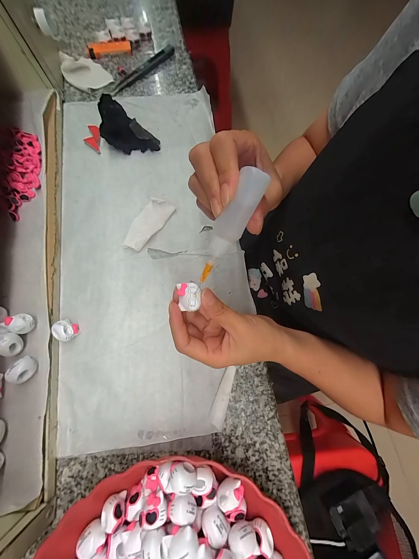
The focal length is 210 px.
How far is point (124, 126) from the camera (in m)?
0.295
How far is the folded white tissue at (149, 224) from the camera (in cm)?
28.5
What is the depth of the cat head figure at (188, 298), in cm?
17.9
